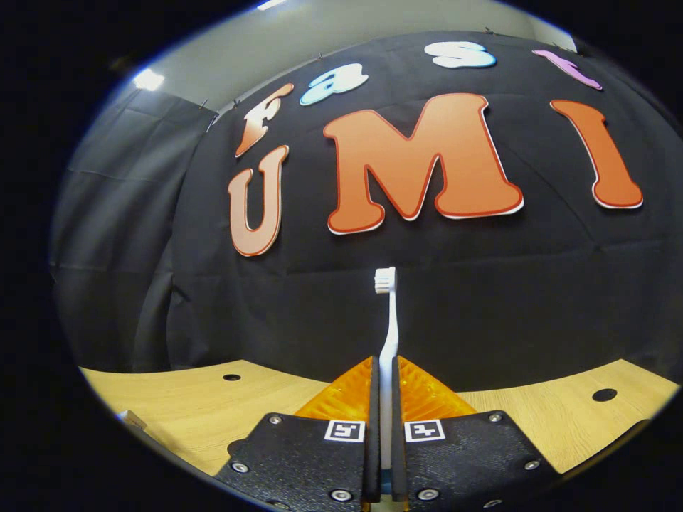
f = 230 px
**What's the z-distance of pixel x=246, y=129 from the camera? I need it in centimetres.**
74.1 cm.

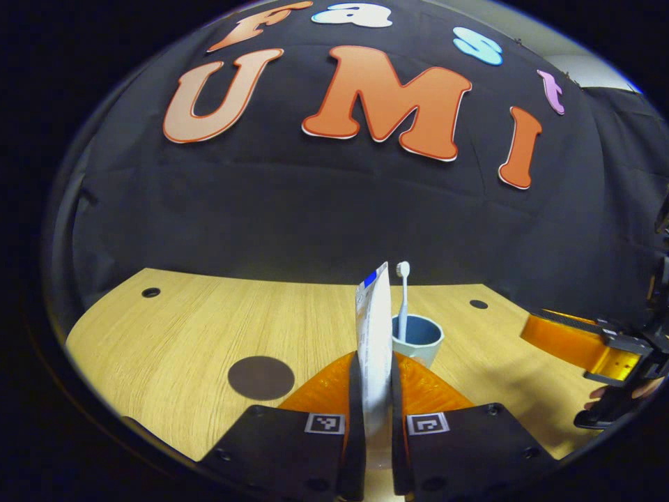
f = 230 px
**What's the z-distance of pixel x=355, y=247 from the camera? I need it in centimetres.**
58.4 cm.

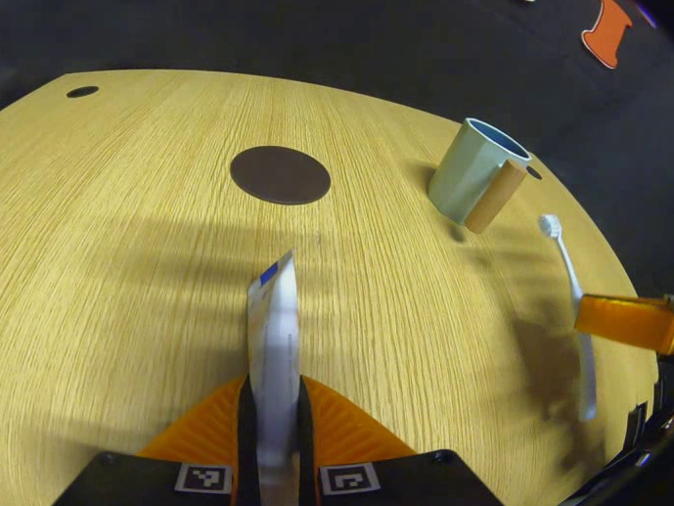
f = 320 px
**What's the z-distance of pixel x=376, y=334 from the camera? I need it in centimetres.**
19.0 cm.

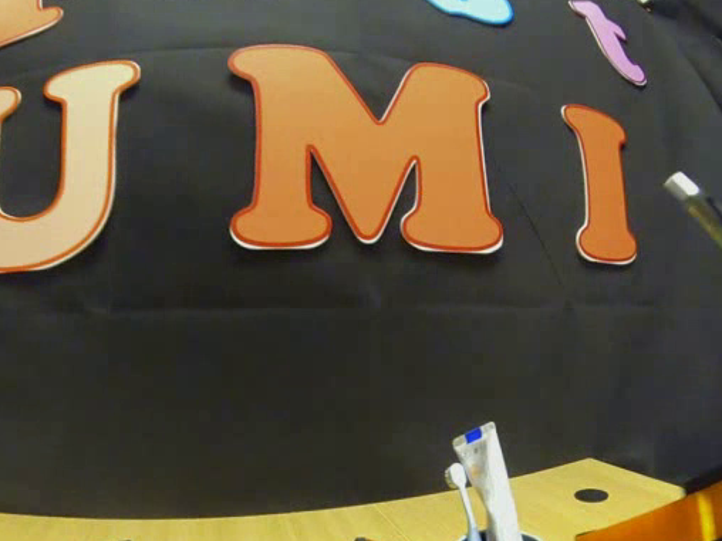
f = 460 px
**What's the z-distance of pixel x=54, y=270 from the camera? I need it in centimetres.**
47.0 cm.

